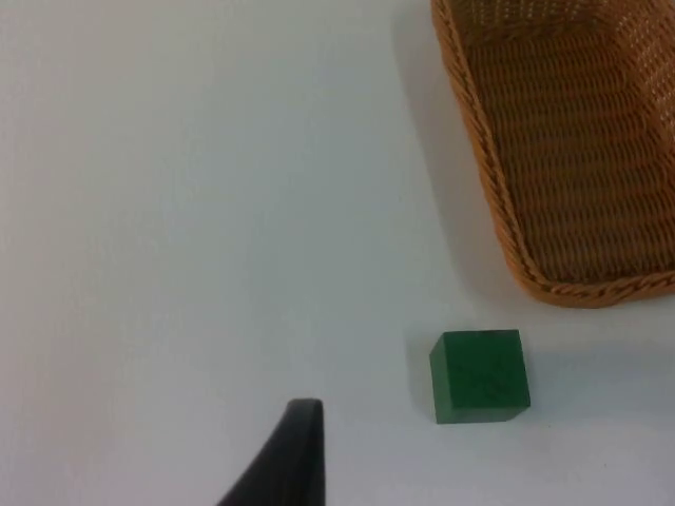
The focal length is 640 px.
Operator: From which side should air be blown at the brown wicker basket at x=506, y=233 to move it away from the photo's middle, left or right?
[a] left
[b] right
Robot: a
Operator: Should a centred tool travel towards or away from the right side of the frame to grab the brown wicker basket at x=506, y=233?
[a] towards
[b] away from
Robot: a
